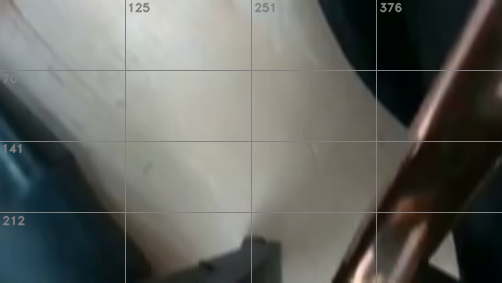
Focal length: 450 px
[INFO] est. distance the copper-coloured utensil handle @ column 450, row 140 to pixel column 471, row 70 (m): 0.010
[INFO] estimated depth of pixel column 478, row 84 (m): 0.059
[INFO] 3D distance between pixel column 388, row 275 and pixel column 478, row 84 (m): 0.036
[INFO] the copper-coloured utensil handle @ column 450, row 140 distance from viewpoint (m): 0.063
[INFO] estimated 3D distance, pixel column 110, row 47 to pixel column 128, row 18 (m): 0.007
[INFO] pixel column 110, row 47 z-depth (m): 0.094
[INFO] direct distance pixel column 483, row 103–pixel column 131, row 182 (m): 0.074
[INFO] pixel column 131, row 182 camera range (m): 0.102
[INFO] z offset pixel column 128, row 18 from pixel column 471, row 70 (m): 0.032
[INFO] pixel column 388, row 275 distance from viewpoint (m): 0.075
